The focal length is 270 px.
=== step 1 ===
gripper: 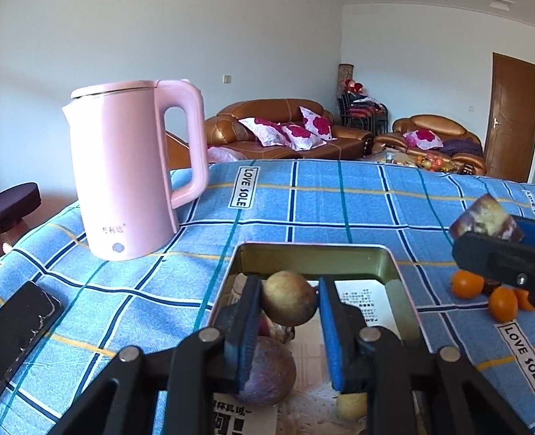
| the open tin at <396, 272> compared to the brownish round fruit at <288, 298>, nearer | brownish round fruit |
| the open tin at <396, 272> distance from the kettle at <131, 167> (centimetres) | 30 |
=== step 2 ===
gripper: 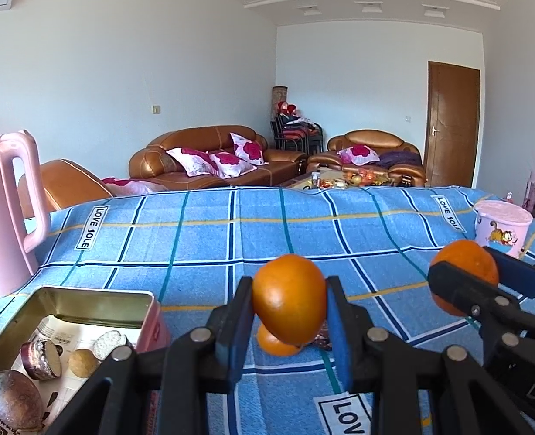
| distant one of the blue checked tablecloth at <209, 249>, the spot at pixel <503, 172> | spot at pixel <503, 172> |
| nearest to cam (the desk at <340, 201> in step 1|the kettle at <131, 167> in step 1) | kettle |
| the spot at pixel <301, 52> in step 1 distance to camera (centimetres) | 319 |
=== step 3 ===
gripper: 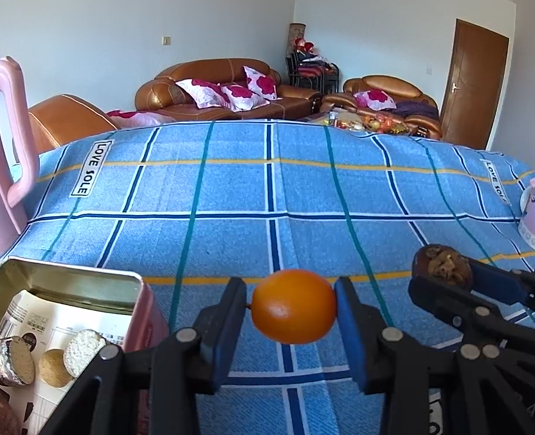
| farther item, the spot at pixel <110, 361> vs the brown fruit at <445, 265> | brown fruit at <445, 265> |
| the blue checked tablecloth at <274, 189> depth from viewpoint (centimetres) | 28 |
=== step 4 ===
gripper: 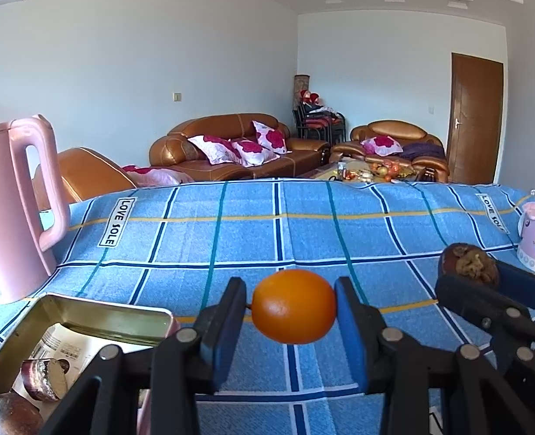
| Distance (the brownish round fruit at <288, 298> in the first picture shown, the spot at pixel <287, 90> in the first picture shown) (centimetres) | 356 |
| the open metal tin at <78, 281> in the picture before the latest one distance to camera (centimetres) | 15 |
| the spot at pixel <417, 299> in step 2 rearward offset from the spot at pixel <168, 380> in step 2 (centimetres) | 19 |
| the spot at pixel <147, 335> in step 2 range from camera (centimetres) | 17 |
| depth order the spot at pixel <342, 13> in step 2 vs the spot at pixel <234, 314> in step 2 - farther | spot at pixel <342, 13> in step 2 |
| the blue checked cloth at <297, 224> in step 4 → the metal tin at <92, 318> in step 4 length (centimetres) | 26 |
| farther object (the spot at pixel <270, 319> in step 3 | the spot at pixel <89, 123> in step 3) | spot at pixel <89, 123> in step 3 |
